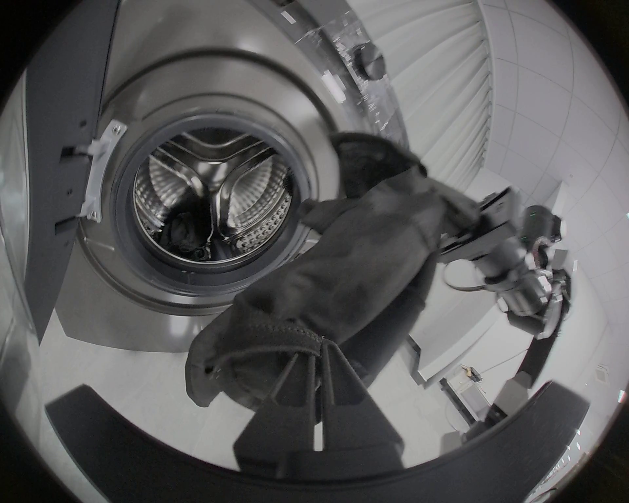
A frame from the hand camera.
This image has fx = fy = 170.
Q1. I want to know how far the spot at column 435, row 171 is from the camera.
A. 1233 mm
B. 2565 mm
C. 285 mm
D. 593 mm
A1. A. 1233 mm

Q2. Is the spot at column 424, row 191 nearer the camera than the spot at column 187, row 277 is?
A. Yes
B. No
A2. A. Yes

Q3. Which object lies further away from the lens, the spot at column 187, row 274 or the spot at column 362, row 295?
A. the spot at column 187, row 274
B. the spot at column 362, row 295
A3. A. the spot at column 187, row 274

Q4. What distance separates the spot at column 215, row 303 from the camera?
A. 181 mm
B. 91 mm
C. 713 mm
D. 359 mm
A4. D. 359 mm

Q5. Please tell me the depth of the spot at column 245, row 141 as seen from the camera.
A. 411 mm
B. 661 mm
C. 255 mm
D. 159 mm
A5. A. 411 mm

